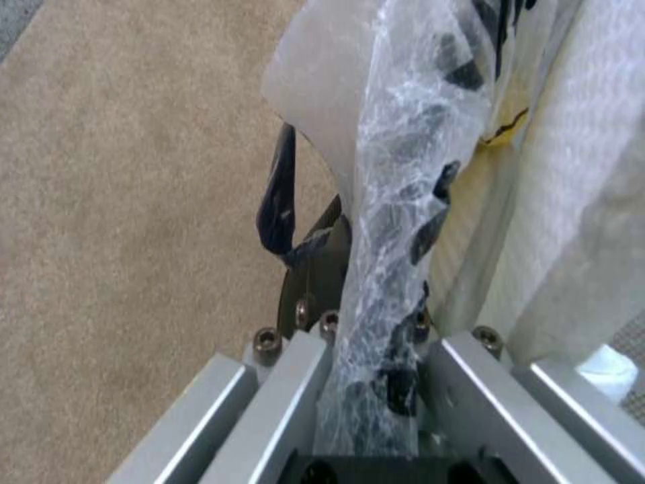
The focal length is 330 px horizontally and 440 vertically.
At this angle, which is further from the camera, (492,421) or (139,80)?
(139,80)

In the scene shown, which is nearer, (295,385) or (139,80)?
(295,385)

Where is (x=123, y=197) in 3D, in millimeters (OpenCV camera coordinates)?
(-255, -45, 414)

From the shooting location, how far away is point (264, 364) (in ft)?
0.31

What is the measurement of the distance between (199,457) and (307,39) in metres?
0.11

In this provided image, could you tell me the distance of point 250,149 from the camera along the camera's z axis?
0.47m

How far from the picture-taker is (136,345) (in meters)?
0.35

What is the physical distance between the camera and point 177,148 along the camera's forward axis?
17.70 inches

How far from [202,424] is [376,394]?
4.6 centimetres

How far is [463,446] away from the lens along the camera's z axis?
8.5 cm

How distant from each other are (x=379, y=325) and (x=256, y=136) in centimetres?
42.5

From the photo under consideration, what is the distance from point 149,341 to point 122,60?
0.33 meters

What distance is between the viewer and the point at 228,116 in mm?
478

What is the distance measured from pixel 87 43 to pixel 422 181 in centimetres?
58.7

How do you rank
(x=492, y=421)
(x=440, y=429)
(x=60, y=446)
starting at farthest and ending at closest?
1. (x=60, y=446)
2. (x=440, y=429)
3. (x=492, y=421)

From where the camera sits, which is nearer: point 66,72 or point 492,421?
point 492,421

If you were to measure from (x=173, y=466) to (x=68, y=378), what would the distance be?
1.189 feet

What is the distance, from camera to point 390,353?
0.09 m

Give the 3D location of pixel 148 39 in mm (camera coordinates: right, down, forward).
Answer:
(-271, -238, 500)

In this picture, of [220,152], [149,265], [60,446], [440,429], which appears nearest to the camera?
[440,429]

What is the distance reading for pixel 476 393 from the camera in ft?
0.26

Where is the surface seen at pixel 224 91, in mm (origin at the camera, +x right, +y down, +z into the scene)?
(-150, -174, 492)

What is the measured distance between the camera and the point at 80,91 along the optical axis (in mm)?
454
